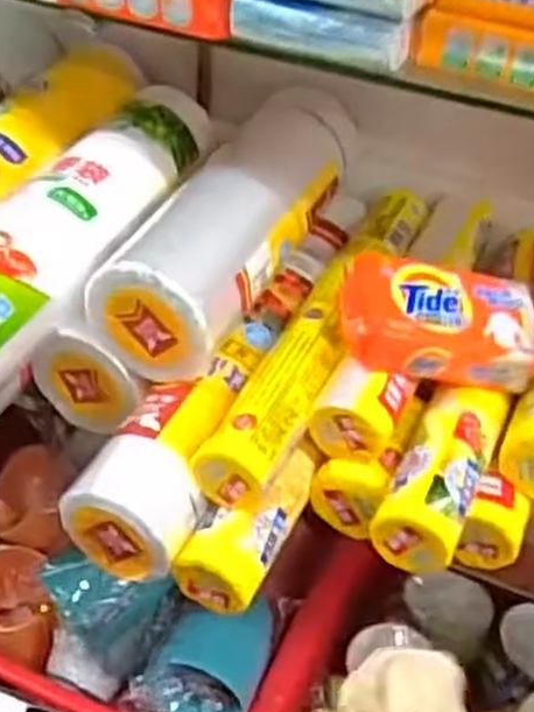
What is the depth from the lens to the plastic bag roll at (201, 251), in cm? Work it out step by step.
Opposite edges: (348, 114), (114, 354)
Real span parallel to the image plane: about 22.7 cm
Apparent span = sqrt((348 - 114)^2 + (354 - 114)^2) = 335 px
Focal length: about 930 px
Distance from the camera = focal length * real span / apparent span = 930 * 22.7 / 335 = 63.0 cm
